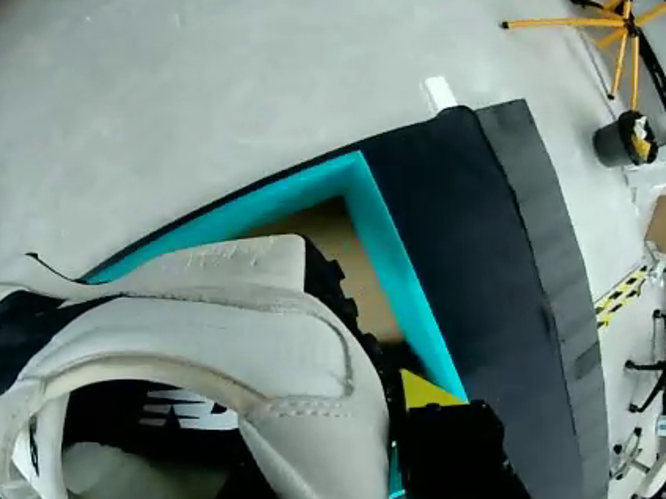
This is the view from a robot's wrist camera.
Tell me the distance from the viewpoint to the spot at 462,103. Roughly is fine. 47 inches.
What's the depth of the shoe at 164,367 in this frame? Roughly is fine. 3 inches.
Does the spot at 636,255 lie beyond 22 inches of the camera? Yep.
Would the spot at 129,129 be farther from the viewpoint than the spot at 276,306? Yep.
